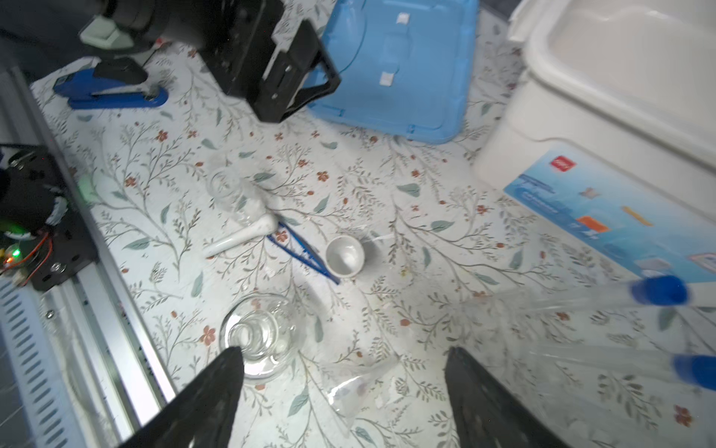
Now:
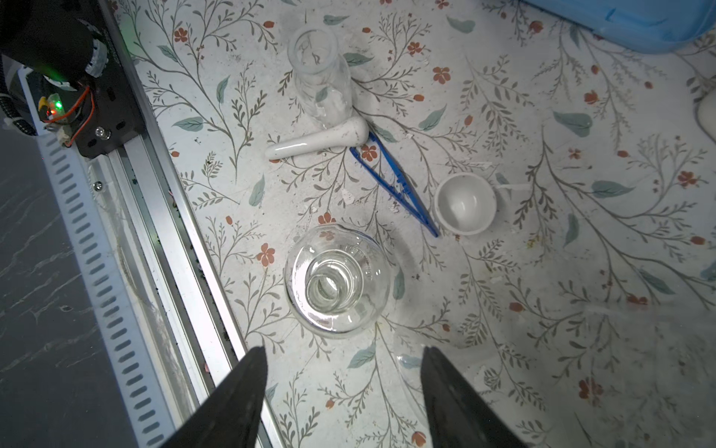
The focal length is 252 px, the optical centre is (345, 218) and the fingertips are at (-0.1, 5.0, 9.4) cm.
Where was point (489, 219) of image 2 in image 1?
[362, 262]
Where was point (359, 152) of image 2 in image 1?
[274, 237]
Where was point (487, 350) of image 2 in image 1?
[393, 363]
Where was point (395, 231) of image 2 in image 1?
[309, 288]
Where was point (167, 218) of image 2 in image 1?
[117, 327]
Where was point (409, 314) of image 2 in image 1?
[330, 351]
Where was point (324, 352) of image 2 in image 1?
[265, 409]
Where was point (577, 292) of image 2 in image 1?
[441, 299]
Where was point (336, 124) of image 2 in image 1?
[253, 221]
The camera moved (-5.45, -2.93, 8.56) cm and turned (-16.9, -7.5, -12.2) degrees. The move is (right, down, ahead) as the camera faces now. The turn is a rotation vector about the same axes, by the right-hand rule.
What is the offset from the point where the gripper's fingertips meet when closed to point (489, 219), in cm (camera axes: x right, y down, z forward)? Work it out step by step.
Match in image 1: (362, 262)
Lens distortion: small
With the camera's turn undone = (362, 262) rotated by (16.9, 7.5, 12.2) degrees = (393, 194)
Parallax in x = 393 - 489 = -96 px
Pixels from centre = 393 - 345 = 48 px
Depth = (focal length * move right - pixels from centre * move ahead) / parallax = (252 * (-5.45) - 48 * 8.56) / (-96) = (-1373.4 - 410.88) / (-96) = -1784.28 / (-96) = 18.6 cm
Right of the camera = (x - centre x) * depth / focal length = (489 - 345) * 18.6 / 252 = 10.6 cm
Down from the camera = (y - centre y) * depth / focal length = (219 - 218) * 18.6 / 252 = 0.1 cm
From the fingertips = (right, down, depth) - fingertips = (10.6, 0.1, 18.6) - (-0.1, 5.0, 9.4) = (10.7, -4.9, 9.2) cm
Between the fingers? no
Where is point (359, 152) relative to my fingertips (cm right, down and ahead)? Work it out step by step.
Match in image 1: (274, 237)
Lens distortion: small
With the camera's turn undone = (274, 237) rotated by (16.9, 7.5, 12.2) degrees = (313, 151)
Parallax in x = 313 - 359 = -46 px
Pixels from centre = 313 - 345 = -32 px
Depth = (focal length * move right - pixels from centre * move ahead) / parallax = (252 * (-5.45) - (-32) * 8.56) / (-46) = (-1373.4 - (-273.92)) / (-46) = -1099.48 / (-46) = 23.9 cm
Right of the camera ≈ 1.4 cm
Down from the camera ≈ -5.9 cm
From the fingertips = (right, down, depth) - fingertips = (1.4, -5.9, 23.9) - (-0.1, 5.0, 9.4) = (1.5, -10.9, 14.5) cm
Between the fingers? no
